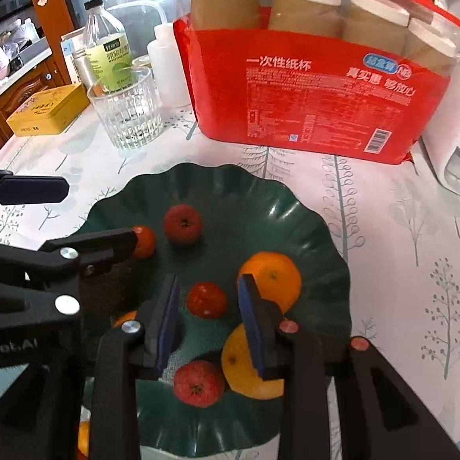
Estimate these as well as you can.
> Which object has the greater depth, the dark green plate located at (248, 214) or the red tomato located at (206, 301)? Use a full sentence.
Of the dark green plate located at (248, 214) and the red tomato located at (206, 301), the camera is farther from the dark green plate.
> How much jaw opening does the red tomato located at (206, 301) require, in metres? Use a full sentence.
For the red tomato located at (206, 301), the width is 0.028 metres.
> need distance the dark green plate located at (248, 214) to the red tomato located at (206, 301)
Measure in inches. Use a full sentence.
In the real scene, the dark green plate located at (248, 214) and the red tomato located at (206, 301) are separated by 3.5 inches, point to point.
